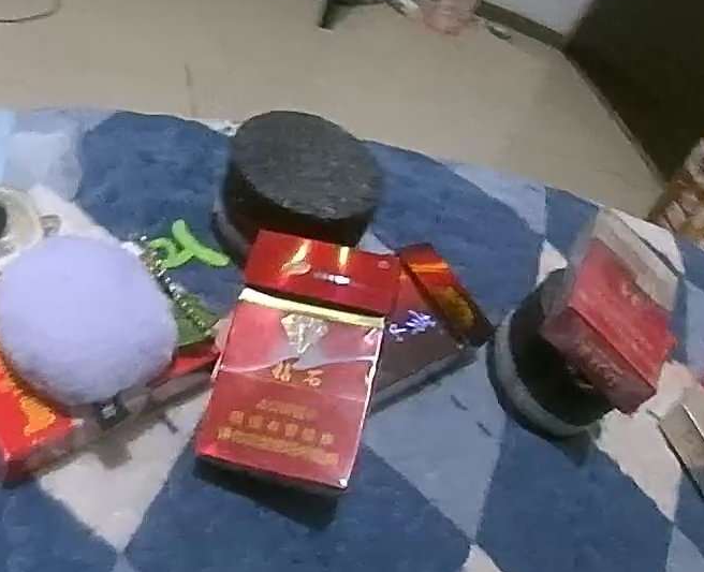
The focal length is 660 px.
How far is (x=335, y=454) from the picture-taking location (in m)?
0.221

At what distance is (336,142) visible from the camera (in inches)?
11.83

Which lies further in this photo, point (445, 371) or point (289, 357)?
point (445, 371)

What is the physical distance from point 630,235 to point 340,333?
0.571 feet

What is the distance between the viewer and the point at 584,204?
0.459 metres

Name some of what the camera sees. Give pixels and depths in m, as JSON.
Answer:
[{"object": "lilac fluffy pom-pom", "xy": [86, 337], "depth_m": 0.195}, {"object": "black foam-topped jar", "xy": [299, 185], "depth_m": 0.274}, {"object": "red cigarette pack", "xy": [296, 384], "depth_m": 0.232}]

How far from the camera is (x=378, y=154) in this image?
0.388 metres

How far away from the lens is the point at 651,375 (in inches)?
10.63

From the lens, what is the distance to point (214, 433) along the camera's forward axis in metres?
0.222

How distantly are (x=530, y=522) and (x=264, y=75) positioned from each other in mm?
1252

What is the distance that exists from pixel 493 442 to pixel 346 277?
0.111 metres

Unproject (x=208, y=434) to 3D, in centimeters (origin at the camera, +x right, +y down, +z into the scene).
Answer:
(-4.9, 5.1, 22.1)

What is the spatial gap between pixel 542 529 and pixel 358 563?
0.319 ft

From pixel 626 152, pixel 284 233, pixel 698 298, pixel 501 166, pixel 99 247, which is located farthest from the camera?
pixel 626 152

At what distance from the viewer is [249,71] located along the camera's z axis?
136.7 cm

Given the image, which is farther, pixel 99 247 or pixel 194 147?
pixel 194 147

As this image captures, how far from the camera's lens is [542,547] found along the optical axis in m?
0.279

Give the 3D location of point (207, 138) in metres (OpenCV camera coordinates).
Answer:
(-0.072, -0.079, 0.343)
